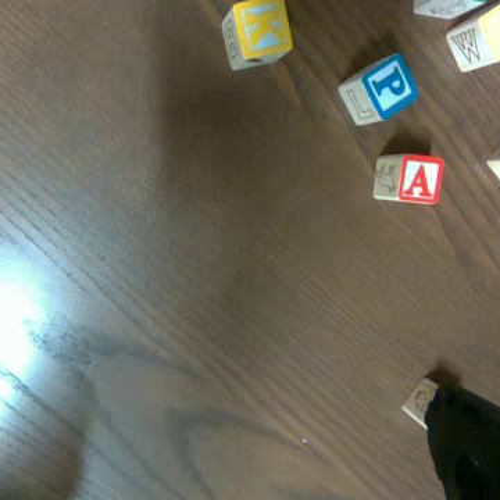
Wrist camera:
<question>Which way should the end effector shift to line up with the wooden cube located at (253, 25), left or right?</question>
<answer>right</answer>
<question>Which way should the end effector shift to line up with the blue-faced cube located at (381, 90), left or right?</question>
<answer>right</answer>
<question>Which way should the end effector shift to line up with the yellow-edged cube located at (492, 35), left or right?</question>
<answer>right</answer>
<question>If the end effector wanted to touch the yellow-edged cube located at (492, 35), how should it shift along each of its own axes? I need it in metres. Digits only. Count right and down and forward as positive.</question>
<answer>0.179, -0.071, 0.238</answer>
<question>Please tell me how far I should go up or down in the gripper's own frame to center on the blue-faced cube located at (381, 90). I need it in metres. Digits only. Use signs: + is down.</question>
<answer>-0.040</answer>
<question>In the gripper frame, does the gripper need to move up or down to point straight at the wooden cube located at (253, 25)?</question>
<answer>up</answer>
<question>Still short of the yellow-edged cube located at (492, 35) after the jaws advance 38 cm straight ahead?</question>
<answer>no</answer>
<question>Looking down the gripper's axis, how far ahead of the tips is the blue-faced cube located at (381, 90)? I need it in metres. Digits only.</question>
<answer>0.214</answer>
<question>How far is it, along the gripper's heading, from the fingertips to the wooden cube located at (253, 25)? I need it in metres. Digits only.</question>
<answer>0.210</answer>
